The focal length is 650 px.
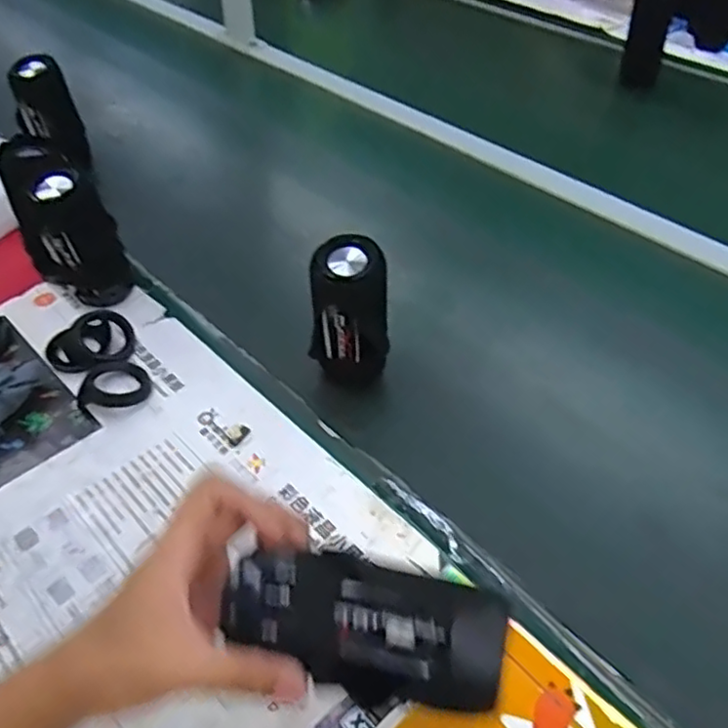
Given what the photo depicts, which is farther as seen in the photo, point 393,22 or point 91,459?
point 393,22

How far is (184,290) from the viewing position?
1.274 metres

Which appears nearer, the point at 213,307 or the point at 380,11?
the point at 213,307

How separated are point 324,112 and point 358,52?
0.595m

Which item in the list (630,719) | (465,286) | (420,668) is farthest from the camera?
(465,286)

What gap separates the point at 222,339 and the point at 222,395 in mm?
77

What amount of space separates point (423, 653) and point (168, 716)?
0.211 meters

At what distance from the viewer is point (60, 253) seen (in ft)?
2.119

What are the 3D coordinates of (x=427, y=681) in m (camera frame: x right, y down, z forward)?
(0.030, 0.150, 0.310)

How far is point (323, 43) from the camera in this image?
170.0 cm

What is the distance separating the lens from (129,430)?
587mm

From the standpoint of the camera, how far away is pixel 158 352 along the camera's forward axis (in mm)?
663

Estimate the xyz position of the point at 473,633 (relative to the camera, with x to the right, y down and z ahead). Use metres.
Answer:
(0.054, 0.132, 0.321)

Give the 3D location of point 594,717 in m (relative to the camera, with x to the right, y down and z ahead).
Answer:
(0.150, 0.229, 0.424)

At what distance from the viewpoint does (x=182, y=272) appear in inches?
49.26

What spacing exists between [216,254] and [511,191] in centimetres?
60.8

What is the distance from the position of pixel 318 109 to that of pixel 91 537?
99.6 centimetres

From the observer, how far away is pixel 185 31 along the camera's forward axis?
1.494 metres

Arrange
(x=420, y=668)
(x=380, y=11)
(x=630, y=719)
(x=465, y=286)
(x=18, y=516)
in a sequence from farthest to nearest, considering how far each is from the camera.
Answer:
(x=380, y=11), (x=465, y=286), (x=18, y=516), (x=630, y=719), (x=420, y=668)

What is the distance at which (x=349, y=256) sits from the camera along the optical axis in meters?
0.561

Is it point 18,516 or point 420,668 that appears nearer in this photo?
point 420,668

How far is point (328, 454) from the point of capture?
0.566 m

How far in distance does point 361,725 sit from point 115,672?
17.0 cm
